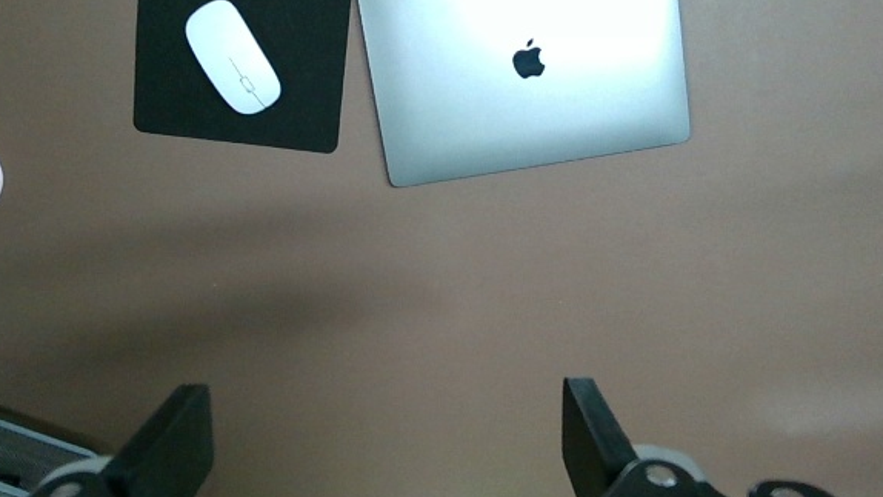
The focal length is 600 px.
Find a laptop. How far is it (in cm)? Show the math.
Location: (534, 54)
Endpoints: (372, 81), (680, 31)
Size in pixels = √((680 − 372)² + (81 − 31)²) = 312 px
True size ≈ 30.2 cm
Depth = focal length × true size / size in pixels = 600 × 30.2 / 312 = 58.1 cm
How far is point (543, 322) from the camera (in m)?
0.626
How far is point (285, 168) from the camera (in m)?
0.601
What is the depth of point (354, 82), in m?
0.587
